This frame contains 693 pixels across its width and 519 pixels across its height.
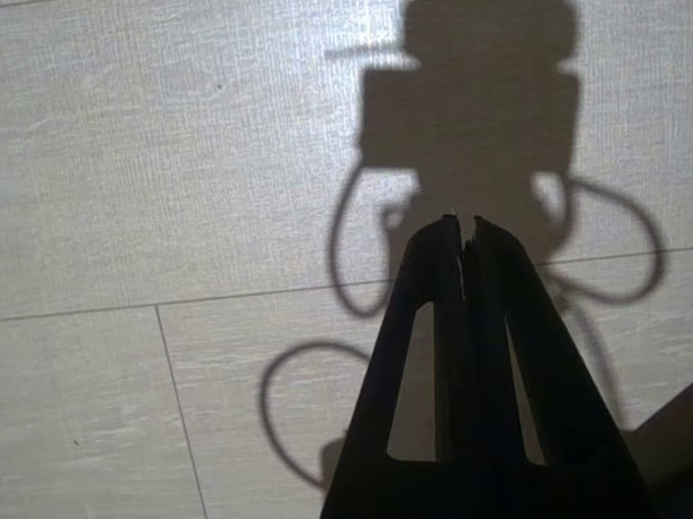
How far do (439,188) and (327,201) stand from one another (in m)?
0.071

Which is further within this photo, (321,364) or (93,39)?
(321,364)

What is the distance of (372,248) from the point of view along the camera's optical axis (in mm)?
476

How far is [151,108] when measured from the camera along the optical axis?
1.516ft

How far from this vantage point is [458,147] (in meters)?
0.453

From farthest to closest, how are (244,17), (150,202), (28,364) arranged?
1. (28,364)
2. (150,202)
3. (244,17)

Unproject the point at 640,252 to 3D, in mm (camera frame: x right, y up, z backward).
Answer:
(189, 5, -462)

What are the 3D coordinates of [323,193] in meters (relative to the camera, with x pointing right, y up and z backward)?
(-0.014, 0.041, -0.468)

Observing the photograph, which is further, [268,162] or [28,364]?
[28,364]

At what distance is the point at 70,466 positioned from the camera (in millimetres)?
542

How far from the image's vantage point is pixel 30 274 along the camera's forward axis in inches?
19.76

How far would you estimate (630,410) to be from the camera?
19.44 inches

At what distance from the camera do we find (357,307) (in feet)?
1.603

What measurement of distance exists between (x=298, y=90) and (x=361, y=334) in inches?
6.45

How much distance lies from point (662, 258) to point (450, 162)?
0.496 feet

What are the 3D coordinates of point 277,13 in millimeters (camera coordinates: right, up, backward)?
(-40, 145, -440)

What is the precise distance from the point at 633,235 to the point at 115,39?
341 millimetres

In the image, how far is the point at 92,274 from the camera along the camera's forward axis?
1.632ft

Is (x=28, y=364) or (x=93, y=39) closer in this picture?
(x=93, y=39)

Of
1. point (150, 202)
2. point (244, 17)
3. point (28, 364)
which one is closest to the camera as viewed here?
point (244, 17)

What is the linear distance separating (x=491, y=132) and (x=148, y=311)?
0.254 meters

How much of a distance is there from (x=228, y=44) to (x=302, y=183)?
0.093m

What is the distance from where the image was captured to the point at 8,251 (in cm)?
49.8
